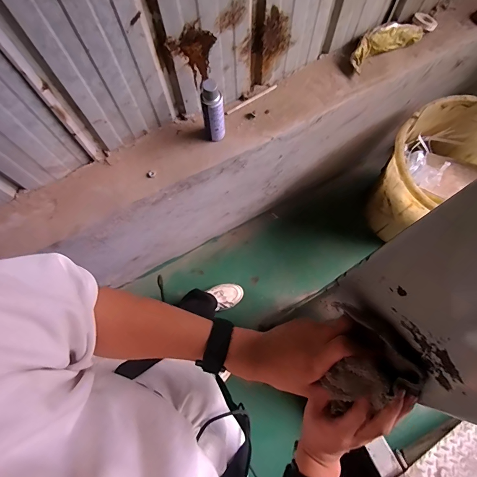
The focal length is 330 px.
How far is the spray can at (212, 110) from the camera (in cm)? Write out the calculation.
Endpoints: (208, 78), (217, 141)
Real size: about 15.5 cm
Size in pixels = sqrt((217 - 208)^2 + (141 - 78)^2) = 64 px
Distance = focal length * real size / size in pixels = 330 * 15.5 / 64 = 79.9 cm
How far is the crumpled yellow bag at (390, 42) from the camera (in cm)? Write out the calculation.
Endpoints: (351, 64), (420, 26)
Real size: about 21.9 cm
Size in pixels = sqrt((420 - 351)^2 + (64 - 26)^2) = 79 px
Distance = focal length * real size / size in pixels = 330 * 21.9 / 79 = 91.5 cm
